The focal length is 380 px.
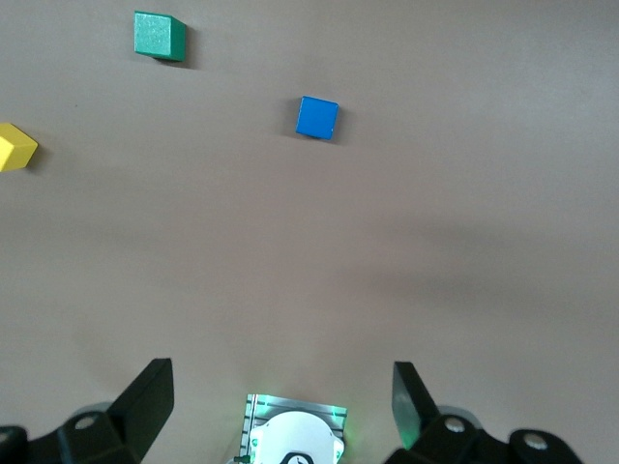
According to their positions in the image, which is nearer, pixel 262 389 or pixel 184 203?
pixel 184 203

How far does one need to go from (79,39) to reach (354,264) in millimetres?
526

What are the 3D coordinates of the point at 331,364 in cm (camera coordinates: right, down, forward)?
(3.5, 24.2, 68.8)

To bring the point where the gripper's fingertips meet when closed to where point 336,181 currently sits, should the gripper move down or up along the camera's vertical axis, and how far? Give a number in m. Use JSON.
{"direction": "up", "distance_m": 0.141}

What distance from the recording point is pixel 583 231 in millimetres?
599

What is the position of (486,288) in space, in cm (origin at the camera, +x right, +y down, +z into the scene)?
(29.6, 9.4, 63.4)

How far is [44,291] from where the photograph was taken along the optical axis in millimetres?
653

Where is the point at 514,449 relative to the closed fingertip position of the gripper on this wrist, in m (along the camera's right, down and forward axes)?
(0.063, -0.004, -0.068)

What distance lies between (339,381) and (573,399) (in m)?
0.442

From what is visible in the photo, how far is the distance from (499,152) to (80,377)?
2.760 ft

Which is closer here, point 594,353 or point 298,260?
point 298,260

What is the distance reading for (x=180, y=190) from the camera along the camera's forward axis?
591mm

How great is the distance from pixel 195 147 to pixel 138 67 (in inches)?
5.33

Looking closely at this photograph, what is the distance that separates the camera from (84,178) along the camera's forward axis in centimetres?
58.8

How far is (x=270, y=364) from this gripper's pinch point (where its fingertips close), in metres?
0.561

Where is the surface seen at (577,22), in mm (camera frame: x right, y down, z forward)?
(363, -288, 507)

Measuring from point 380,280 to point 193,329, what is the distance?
34.2 cm

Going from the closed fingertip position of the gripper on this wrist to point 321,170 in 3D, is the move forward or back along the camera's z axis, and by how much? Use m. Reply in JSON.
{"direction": "forward", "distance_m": 0.414}

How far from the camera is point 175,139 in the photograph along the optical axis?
56.7 centimetres

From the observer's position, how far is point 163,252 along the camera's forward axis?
625 millimetres

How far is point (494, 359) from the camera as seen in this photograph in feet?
2.219

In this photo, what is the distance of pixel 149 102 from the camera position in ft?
1.806

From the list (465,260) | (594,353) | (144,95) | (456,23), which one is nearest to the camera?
(456,23)

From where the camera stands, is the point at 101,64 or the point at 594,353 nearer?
the point at 101,64

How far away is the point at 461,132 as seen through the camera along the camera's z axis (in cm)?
55.6

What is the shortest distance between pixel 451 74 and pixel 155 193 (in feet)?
1.579

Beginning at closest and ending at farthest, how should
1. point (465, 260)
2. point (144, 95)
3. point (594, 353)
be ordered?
point (144, 95) → point (465, 260) → point (594, 353)
